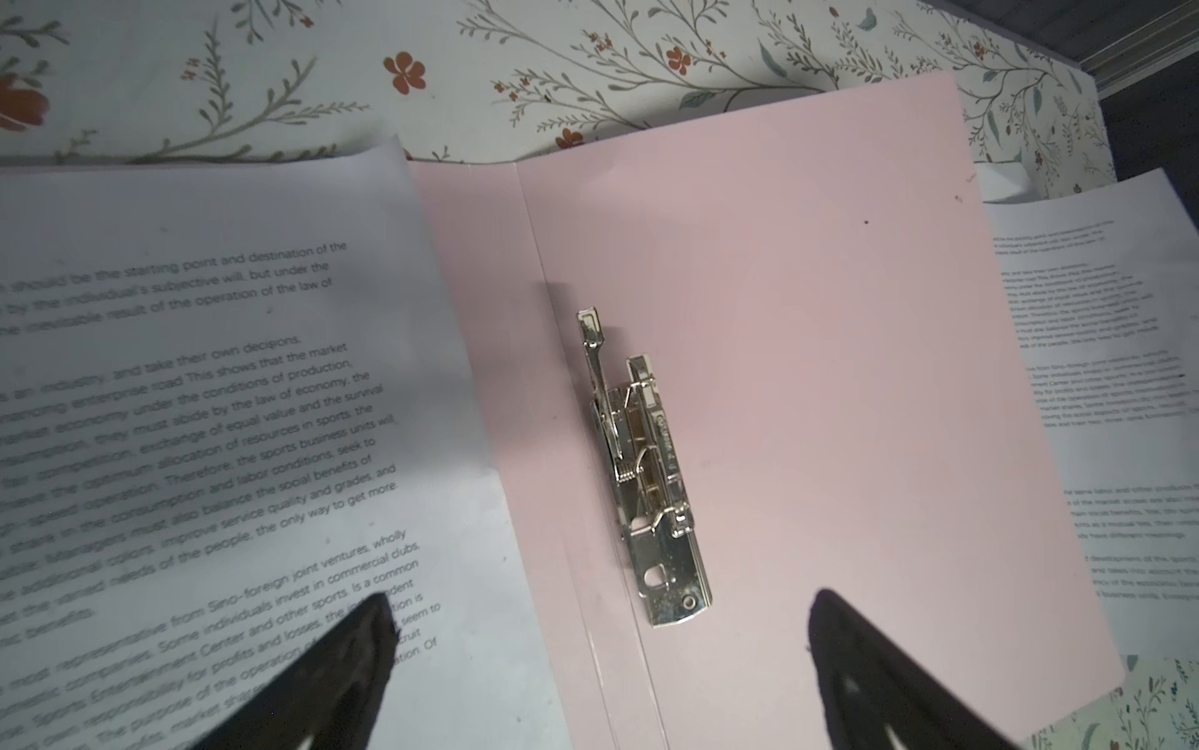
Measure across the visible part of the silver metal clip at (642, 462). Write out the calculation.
Actual size ≈ 2.8 cm
Opposite edges: (610, 471), (675, 455)
Size in pixels = √((675 - 610)² + (471 - 455)²) = 67 px
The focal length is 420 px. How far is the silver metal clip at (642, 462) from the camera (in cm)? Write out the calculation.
Distance = focal length · actual size / size in pixels = 420 · 2.8 / 67 = 17.6 cm
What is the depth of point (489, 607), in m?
0.16
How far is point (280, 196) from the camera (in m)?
0.15
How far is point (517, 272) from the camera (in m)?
0.18
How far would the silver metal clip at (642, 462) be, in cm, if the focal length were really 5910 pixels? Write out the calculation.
Distance = focal length · actual size / size in pixels = 5910 · 2.8 / 67 = 247.0 cm
